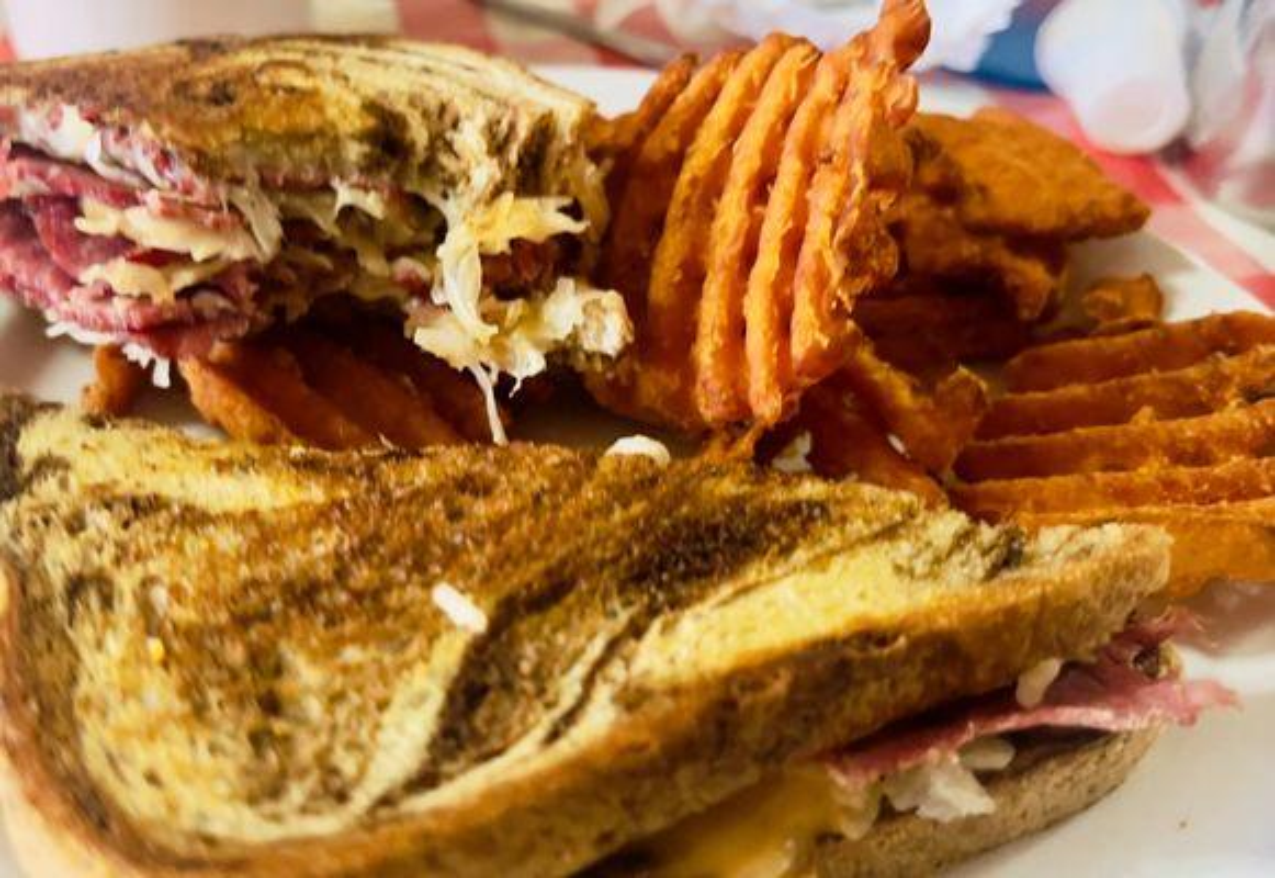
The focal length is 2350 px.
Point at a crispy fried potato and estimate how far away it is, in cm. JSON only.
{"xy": [742, 240], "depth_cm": 31.2}
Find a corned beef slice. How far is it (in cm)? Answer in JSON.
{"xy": [1058, 710], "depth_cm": 26.5}
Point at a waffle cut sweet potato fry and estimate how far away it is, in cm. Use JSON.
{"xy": [334, 391], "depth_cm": 32.2}
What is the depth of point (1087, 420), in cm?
32.1
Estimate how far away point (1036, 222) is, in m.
0.344
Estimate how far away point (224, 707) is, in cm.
25.4
